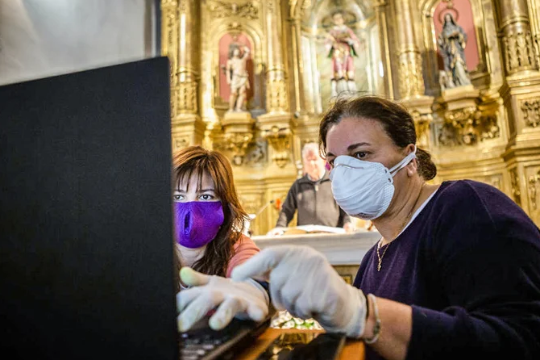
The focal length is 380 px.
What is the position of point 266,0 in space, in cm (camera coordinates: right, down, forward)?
(-7, -325, 691)

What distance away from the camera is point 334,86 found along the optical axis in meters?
6.97

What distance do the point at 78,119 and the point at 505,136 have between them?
6.55 meters

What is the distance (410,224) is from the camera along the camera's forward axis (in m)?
1.14

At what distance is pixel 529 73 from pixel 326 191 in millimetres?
3627

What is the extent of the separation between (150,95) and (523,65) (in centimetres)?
646

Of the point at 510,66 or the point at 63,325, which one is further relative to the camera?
the point at 510,66

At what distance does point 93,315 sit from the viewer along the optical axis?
43cm

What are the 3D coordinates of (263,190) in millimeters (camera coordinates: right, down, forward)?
(-117, 171, 6593)

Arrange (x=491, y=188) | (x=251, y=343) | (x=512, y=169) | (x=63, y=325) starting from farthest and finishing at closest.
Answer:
(x=512, y=169), (x=491, y=188), (x=251, y=343), (x=63, y=325)

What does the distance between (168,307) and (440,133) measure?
666 cm

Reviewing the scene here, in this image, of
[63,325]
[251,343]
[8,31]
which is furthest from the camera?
[8,31]

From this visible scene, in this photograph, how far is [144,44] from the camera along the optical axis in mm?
6687

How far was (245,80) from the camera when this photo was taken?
684cm

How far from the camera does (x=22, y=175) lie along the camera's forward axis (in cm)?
49

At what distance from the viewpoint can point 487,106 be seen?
19.6 ft

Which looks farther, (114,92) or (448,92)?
(448,92)

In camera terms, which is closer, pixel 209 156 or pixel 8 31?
pixel 209 156

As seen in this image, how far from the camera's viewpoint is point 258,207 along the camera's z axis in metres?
6.52

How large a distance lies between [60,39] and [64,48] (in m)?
0.09

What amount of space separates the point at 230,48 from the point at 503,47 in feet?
14.6

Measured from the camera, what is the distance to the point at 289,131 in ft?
21.1

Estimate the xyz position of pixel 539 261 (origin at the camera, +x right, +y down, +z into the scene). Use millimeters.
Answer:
(554, 168, 789)
